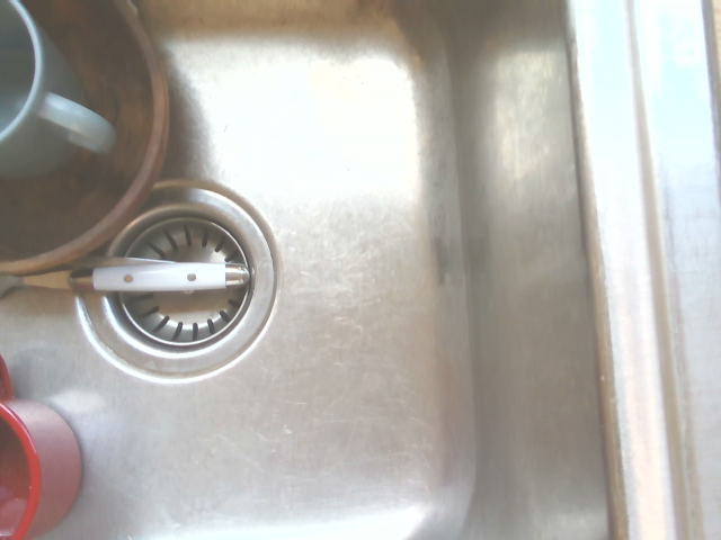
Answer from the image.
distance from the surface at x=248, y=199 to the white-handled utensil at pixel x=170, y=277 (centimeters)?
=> approximately 5.8 cm
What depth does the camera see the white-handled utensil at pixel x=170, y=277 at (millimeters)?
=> approximately 346 mm
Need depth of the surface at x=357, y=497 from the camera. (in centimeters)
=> approximately 35.4 cm
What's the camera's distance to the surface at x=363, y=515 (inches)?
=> approximately 13.9 in
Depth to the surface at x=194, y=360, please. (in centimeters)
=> approximately 35.3 cm
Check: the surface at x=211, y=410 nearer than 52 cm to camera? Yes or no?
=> yes
